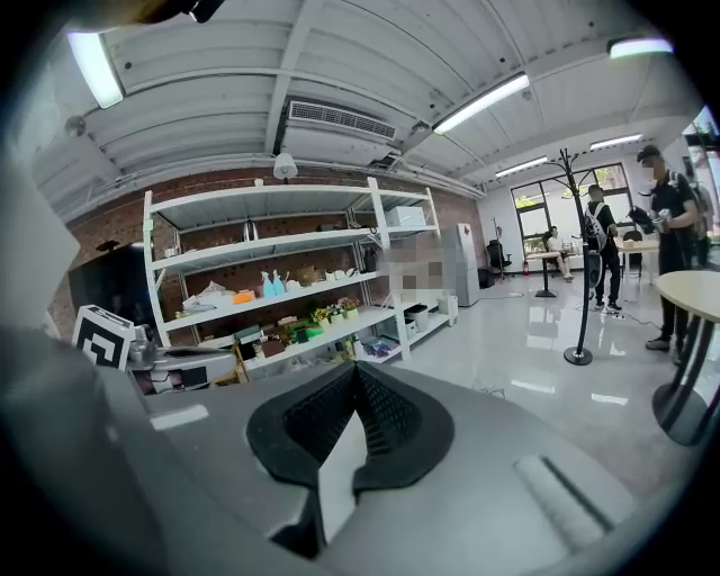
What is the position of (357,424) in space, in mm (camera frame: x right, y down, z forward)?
(-22, 967, 1001)

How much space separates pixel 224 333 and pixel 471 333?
2.55m

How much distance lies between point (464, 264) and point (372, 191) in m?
1.99

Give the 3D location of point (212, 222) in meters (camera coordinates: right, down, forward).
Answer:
(-1.387, -0.605, 1.240)

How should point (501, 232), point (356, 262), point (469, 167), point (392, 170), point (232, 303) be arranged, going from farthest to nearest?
point (501, 232) > point (469, 167) > point (392, 170) > point (356, 262) > point (232, 303)

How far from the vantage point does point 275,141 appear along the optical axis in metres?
1.36

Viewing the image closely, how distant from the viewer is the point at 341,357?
1.53 m

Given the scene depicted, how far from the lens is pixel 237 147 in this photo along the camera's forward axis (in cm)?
135.7

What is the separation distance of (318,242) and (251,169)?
1.24 m

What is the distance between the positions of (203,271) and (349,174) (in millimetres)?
2085

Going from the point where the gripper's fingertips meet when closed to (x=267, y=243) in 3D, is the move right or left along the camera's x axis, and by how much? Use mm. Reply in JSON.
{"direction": "left", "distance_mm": 612}

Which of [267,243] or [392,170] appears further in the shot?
[392,170]

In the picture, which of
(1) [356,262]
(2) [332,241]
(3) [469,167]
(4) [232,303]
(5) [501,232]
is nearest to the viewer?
(4) [232,303]

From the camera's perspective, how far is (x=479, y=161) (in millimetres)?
2391

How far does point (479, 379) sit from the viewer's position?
3.535 feet

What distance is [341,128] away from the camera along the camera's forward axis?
1374 mm

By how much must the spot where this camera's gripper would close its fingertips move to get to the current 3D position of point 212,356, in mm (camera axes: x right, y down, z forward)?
(-160, 25, 42)

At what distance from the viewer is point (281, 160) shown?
3.630 ft

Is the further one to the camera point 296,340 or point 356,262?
point 356,262

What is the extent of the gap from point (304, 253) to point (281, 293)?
2.351 feet

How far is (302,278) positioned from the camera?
1.52 metres

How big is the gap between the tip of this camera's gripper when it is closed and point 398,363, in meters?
1.73

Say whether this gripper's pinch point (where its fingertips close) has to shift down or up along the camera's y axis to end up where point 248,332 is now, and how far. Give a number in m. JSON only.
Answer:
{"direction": "down", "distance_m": 0.332}

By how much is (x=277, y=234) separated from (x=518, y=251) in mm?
5599

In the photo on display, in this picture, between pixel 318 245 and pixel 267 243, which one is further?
pixel 318 245

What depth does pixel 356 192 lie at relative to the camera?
1499 millimetres

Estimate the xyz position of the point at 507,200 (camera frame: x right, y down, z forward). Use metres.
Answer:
(4.061, -2.367, 3.516)
